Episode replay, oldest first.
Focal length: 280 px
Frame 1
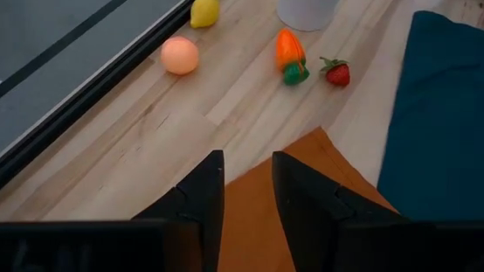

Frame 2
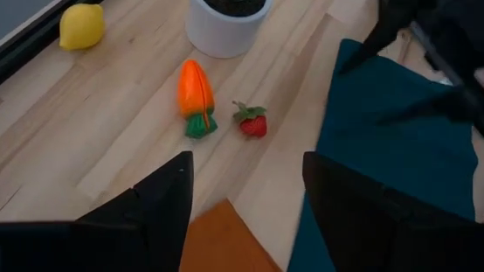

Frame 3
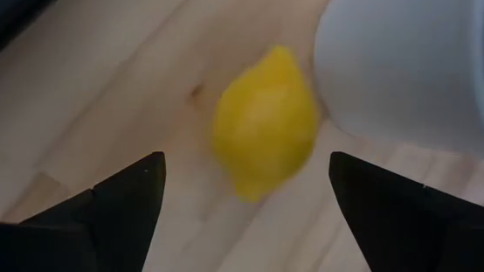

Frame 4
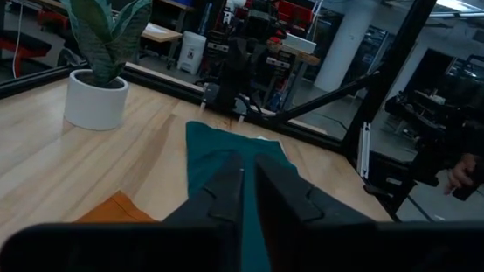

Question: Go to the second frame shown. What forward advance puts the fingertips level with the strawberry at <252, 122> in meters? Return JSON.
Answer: {"value_m": 0.203}

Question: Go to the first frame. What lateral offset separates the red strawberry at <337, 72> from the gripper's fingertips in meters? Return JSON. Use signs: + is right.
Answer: {"right_m": 0.147}

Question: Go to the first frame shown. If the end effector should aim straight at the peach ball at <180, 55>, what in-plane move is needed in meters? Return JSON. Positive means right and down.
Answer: {"right_m": -0.070, "down_m": -0.004}

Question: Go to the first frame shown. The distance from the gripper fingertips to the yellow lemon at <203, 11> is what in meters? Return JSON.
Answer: {"value_m": 0.373}

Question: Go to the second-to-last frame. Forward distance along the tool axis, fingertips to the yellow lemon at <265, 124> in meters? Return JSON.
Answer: {"value_m": 0.012}

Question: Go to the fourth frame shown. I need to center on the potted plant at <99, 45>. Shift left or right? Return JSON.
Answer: {"value": "left"}

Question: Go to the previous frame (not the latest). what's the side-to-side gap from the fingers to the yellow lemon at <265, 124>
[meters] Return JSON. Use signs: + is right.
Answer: {"right_m": 0.007}

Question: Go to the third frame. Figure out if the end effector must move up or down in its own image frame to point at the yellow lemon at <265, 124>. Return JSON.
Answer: {"value": "up"}

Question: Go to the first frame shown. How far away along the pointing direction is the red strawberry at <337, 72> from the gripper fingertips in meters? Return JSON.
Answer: {"value_m": 0.294}

